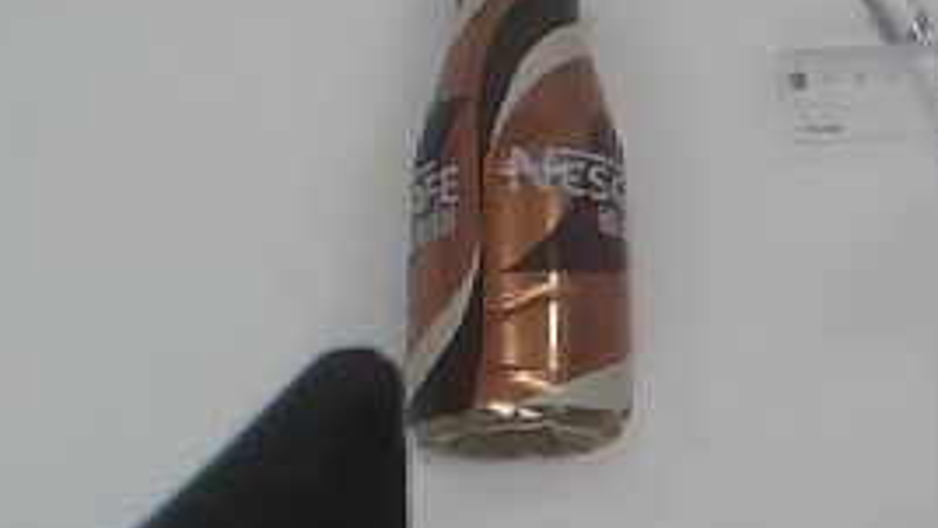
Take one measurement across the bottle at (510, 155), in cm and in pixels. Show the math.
Actual size ≈ 5.3 cm
Opposite edges: (418, 155), (621, 155)
Size in pixels = 621 - 418 = 203 px
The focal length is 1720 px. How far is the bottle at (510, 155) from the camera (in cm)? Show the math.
Depth = focal length × actual size / size in pixels = 1720 × 5.3 / 203 = 44.9 cm
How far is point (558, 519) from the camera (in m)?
0.458
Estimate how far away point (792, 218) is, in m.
0.503
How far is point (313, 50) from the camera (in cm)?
49.2
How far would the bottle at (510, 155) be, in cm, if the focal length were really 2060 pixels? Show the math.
Depth = focal length × actual size / size in pixels = 2060 × 5.3 / 203 = 53.8 cm
